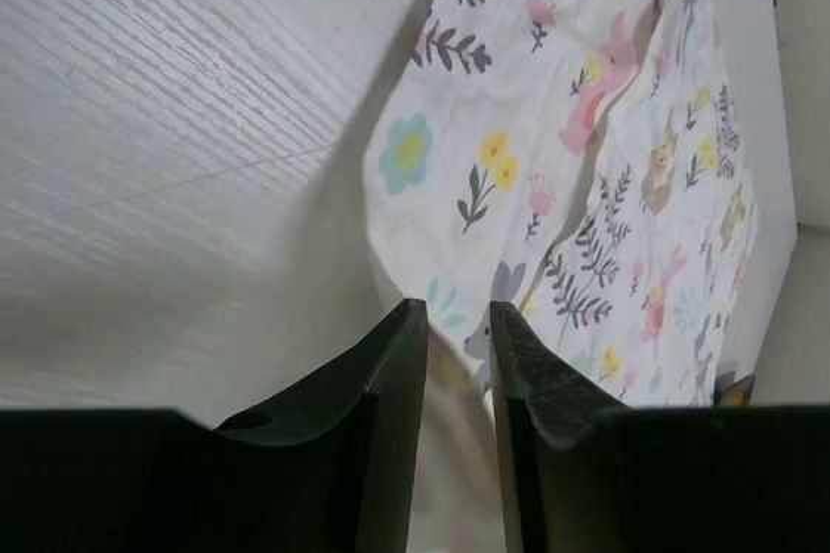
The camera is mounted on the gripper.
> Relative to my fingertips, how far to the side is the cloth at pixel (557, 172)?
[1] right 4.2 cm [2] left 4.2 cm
[1]
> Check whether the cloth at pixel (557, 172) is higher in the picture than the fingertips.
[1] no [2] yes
[2]
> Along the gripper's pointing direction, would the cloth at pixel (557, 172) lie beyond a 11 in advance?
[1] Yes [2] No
[2]
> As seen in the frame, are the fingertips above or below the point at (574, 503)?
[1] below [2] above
[2]
